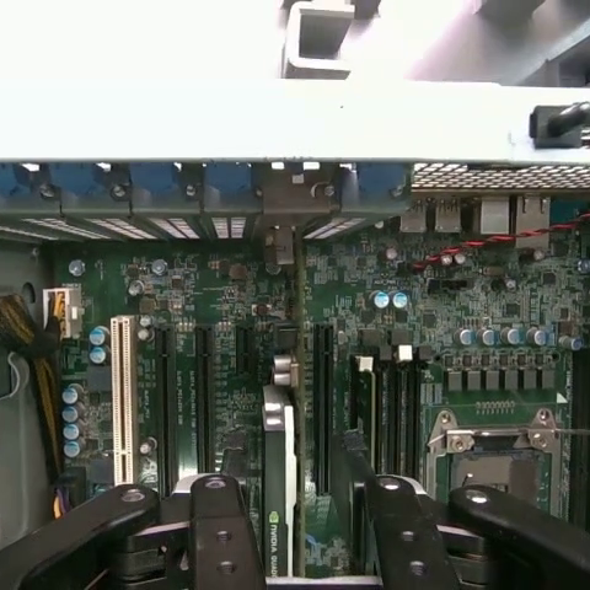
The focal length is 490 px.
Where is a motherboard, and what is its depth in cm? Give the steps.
Location: (441, 359)
Opposite edges: (64, 416), (572, 382)
Apparent size = √((572 - 64)² + (416 - 382)²) = 509 px
Physical size ≈ 27.2 cm
Depth = focal length × physical size / apparent size = 490 × 27.2 / 509 = 26.2 cm
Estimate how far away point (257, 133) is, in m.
0.101
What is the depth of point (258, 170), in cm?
13.9
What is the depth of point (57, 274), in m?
0.247
